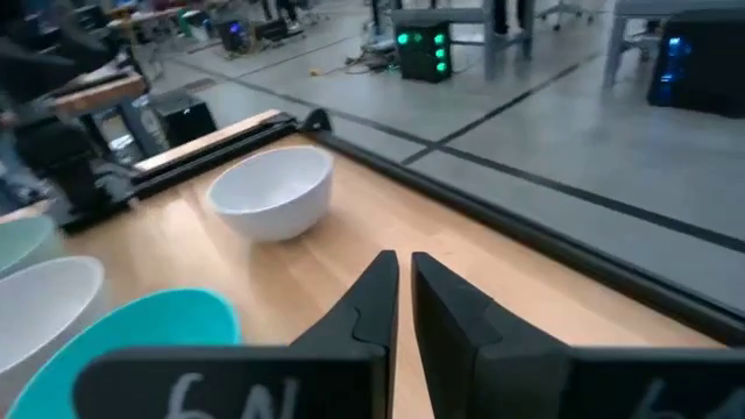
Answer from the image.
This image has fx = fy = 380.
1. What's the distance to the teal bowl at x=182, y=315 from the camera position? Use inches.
Approx. 12.2 in
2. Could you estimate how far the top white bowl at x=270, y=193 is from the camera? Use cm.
Approx. 52.9 cm
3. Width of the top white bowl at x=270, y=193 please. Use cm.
Approx. 15.1 cm
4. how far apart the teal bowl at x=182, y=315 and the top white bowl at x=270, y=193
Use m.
Approx. 0.246 m
